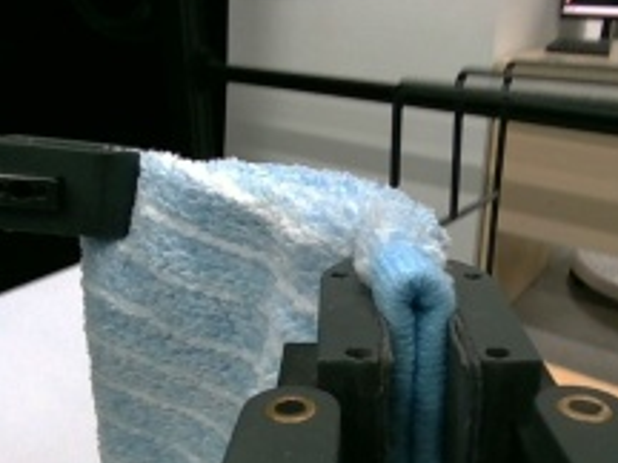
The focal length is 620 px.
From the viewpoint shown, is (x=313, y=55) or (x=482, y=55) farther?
(x=313, y=55)

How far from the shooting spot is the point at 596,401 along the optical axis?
0.220 feet

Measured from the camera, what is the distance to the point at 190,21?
1.59 m

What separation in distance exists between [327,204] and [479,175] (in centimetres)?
147.1

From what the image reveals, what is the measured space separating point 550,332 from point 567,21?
0.88 m

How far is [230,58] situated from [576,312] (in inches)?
50.70

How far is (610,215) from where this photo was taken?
140.4cm

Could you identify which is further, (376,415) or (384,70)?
(384,70)

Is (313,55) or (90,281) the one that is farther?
(313,55)

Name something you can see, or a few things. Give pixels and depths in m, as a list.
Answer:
- blue cloth [201, 312]: 0.159 m

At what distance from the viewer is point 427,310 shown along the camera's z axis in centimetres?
8.7

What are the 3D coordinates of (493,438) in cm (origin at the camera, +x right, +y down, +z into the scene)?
(2.3, 2.6, 7.4)

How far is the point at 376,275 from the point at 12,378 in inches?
19.89

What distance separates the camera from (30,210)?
0.557ft

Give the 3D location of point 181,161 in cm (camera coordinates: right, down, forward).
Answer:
(-3.4, -1.8, 17.0)

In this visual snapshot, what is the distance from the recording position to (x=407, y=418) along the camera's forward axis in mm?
86

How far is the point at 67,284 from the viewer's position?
26.60 inches

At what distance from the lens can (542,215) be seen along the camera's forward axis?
4.969 feet
